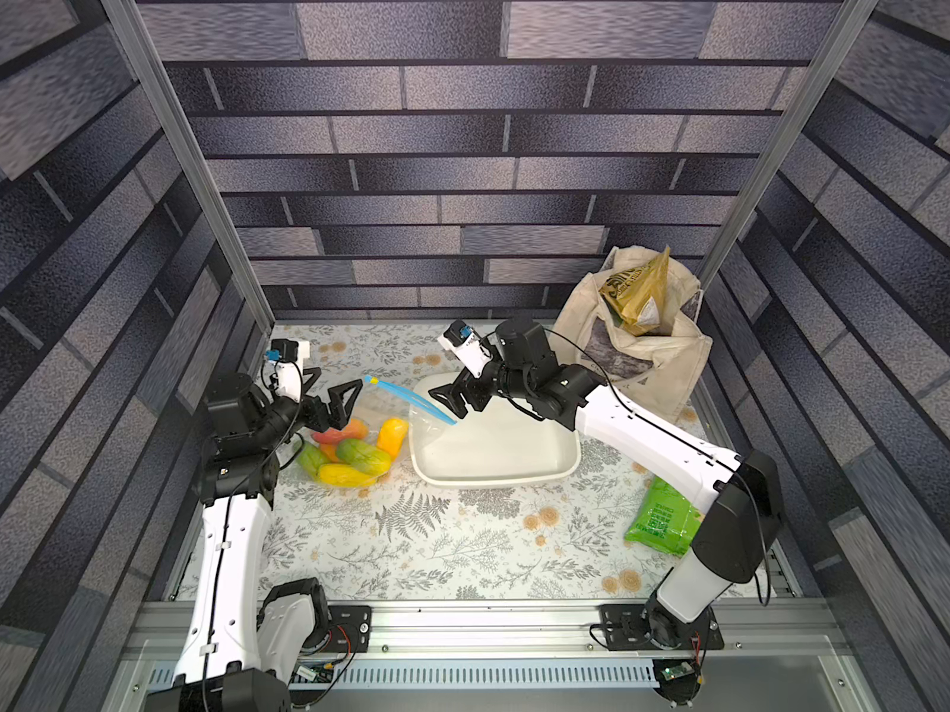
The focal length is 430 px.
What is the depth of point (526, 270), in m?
1.145
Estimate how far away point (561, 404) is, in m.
0.574
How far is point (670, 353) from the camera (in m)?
0.877
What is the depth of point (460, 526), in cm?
87.4
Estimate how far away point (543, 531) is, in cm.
86.7
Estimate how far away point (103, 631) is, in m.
0.689
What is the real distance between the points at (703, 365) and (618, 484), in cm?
30.9
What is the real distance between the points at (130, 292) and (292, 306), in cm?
50.7
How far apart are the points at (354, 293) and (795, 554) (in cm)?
116.6
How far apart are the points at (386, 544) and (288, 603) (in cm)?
24.5
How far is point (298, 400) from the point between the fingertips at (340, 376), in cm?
10.4
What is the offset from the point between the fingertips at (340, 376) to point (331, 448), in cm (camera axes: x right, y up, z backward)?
-6.1, -15.6, -16.5
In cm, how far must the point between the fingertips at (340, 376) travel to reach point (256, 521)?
29.2
